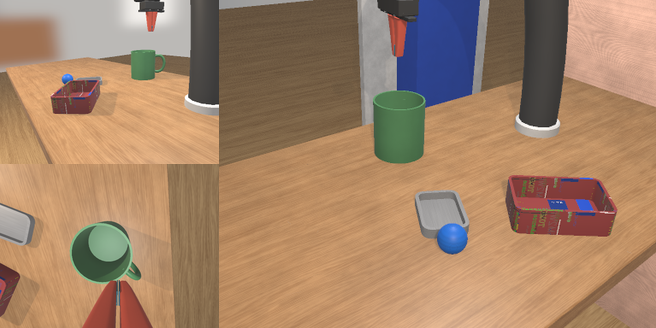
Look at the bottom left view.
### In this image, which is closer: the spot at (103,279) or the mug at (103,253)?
the spot at (103,279)

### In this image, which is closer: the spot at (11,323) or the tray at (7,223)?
the tray at (7,223)

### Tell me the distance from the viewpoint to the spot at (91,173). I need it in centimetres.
26.2 centimetres

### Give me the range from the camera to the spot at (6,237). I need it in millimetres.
291 millimetres

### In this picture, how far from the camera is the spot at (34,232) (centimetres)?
29.8 centimetres

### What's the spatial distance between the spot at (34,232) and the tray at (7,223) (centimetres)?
5.6 centimetres

